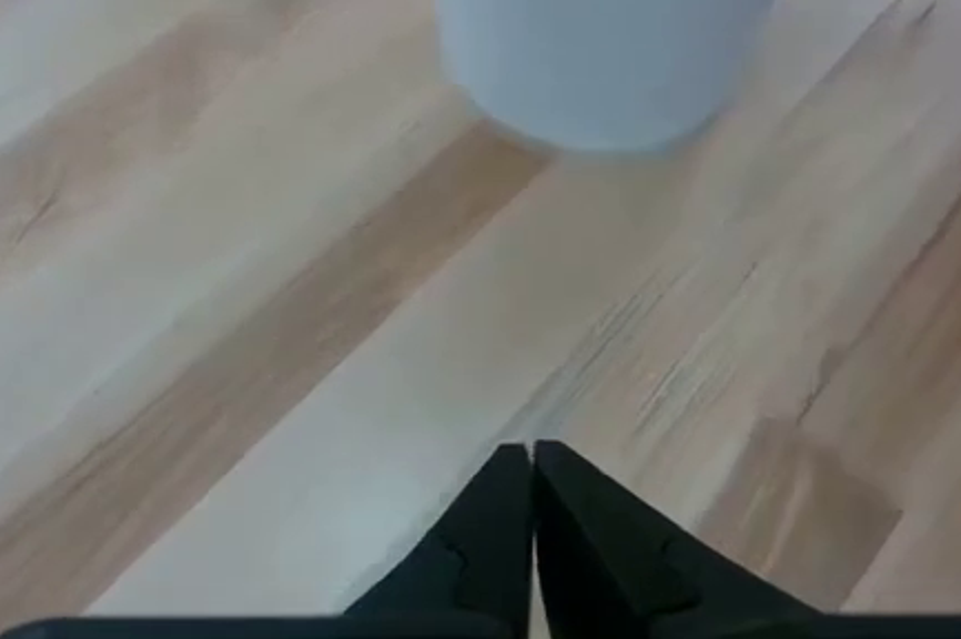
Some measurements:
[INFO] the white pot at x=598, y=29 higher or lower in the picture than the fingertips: higher
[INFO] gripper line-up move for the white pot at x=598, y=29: 2.2 cm right / 6.9 cm up
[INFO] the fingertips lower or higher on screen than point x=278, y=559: higher
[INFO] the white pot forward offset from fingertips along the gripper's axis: 9.3 cm
